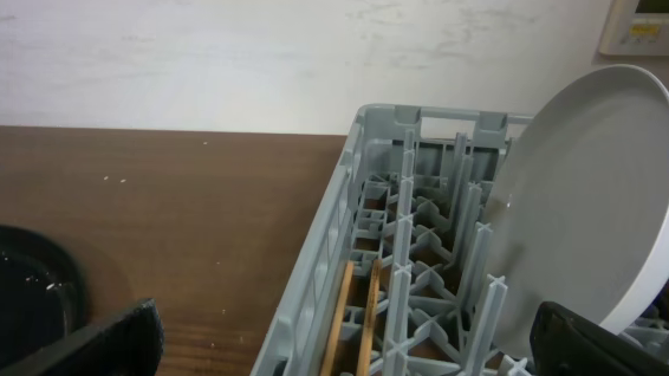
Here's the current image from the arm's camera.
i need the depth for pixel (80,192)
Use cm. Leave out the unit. 47.8
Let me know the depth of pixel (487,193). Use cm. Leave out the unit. 42.5
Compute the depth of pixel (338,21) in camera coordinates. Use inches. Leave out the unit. 21.4
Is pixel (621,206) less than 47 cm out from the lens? Yep.
